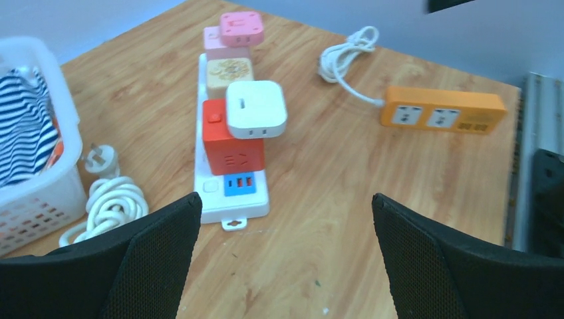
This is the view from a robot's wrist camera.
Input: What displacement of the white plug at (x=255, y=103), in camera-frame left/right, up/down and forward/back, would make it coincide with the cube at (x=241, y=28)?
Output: 0.030 meters left; 0.120 meters up; 0.099 meters forward
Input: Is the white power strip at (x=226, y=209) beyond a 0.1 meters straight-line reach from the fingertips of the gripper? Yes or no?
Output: yes
